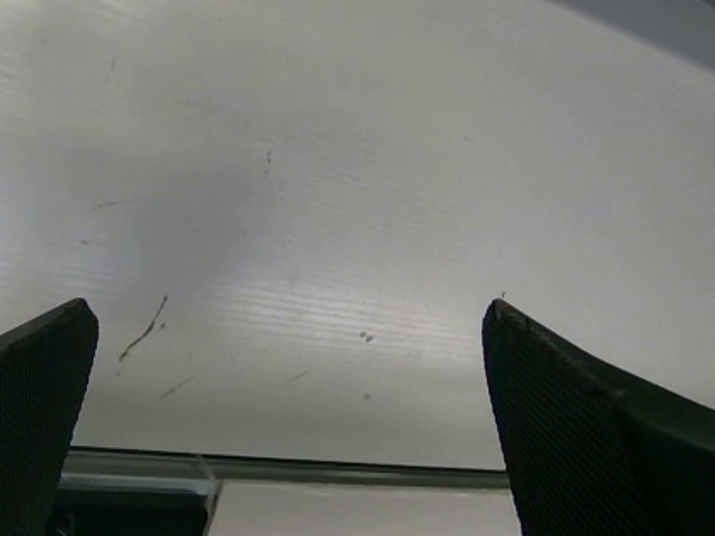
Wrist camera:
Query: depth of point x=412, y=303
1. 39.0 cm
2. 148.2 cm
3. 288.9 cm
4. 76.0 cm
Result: 1
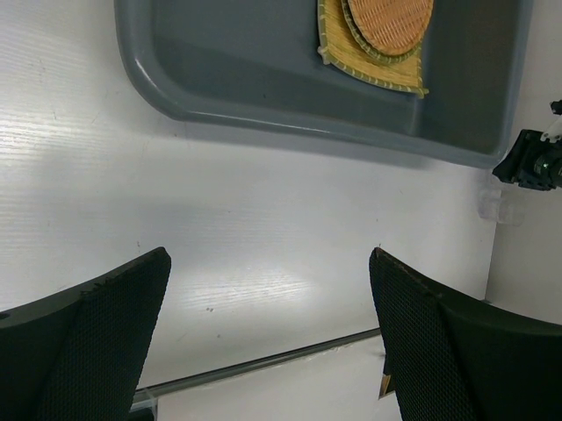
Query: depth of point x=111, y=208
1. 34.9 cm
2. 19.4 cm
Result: 1
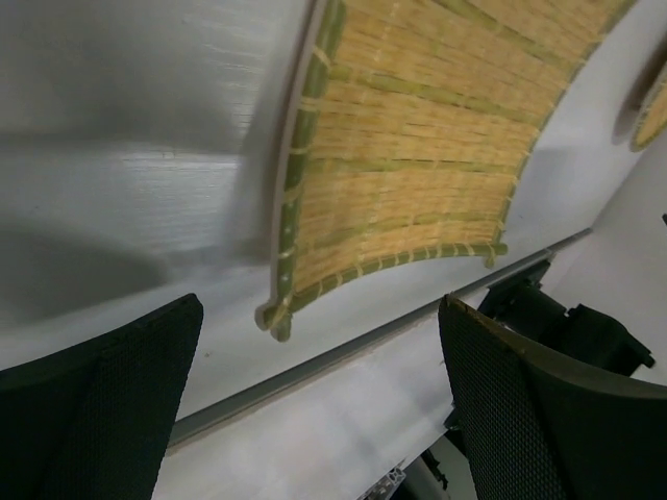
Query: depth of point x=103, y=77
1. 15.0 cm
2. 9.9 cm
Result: 2
